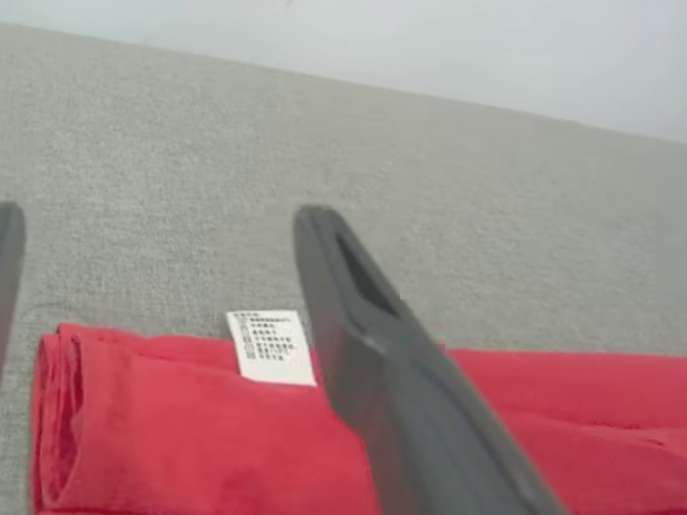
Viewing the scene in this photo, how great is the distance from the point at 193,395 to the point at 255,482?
2.8cm

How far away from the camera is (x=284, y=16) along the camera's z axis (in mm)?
607

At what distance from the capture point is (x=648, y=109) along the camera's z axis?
2.697 feet

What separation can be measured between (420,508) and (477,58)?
0.679m

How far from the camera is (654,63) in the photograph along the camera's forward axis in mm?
783

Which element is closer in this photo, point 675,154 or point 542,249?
point 542,249

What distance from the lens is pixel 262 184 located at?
0.311 metres

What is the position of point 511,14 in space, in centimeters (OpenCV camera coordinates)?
(15.4, -22.9, 68.6)

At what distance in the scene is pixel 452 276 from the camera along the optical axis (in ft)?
1.033

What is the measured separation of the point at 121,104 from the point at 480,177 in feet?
0.654

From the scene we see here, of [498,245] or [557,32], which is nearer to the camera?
[498,245]

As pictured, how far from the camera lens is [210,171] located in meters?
0.304

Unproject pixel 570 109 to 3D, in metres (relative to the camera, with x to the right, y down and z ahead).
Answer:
(0.228, -0.156, 0.785)

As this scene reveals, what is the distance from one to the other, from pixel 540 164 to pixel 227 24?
0.983ft

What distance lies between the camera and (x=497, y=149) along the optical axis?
445mm

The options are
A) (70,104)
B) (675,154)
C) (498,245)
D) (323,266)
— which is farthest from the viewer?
(675,154)

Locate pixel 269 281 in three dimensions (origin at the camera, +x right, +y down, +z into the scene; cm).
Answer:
(-2.7, 0.9, 26.3)

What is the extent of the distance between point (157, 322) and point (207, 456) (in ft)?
0.198

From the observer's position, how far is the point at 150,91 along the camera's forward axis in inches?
13.80

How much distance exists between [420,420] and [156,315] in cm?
16.4

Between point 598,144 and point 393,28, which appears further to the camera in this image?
point 393,28

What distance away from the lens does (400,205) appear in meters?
0.344

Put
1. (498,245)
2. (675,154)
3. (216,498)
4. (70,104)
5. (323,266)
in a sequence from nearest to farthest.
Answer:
(323,266)
(216,498)
(70,104)
(498,245)
(675,154)
